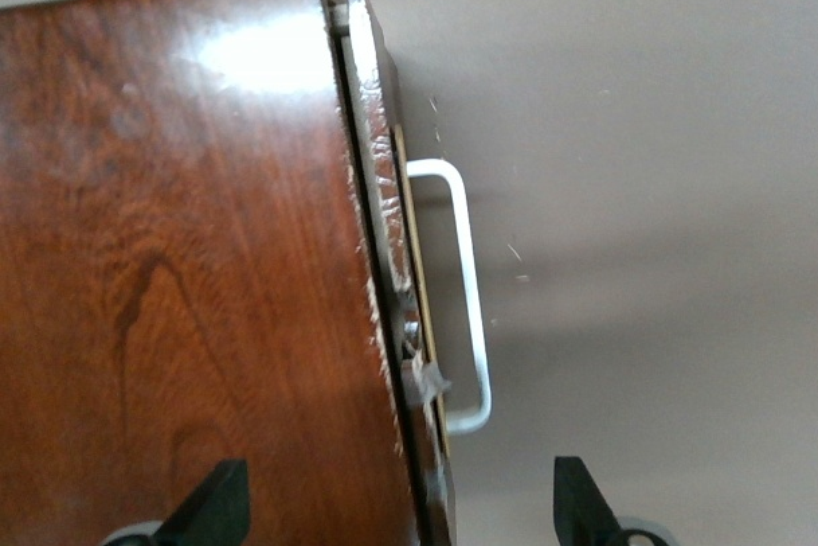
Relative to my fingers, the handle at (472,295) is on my right.
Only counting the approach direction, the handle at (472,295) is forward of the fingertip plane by 30 cm.
